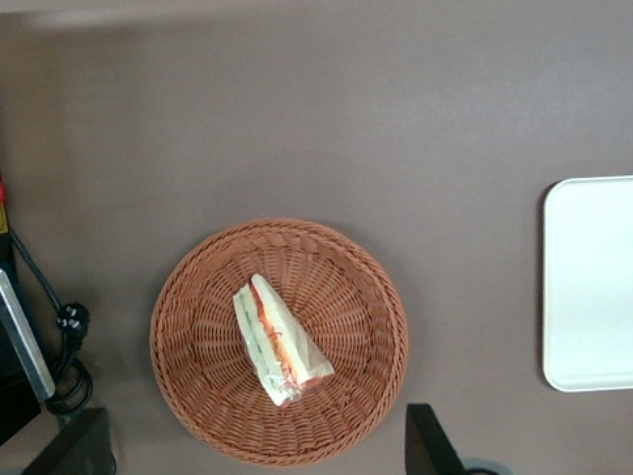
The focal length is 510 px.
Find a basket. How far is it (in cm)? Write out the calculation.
Position in the image: (203, 374)
Edges: (149, 342), (407, 342)
Size in the image = 407 - 149 = 258 px
Physical size ~ 29.1 cm
Depth = focal length * physical size / size in the image = 510 * 29.1 / 258 = 57.5 cm
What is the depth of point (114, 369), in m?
0.636
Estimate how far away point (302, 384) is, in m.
0.505
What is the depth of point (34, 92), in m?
0.592
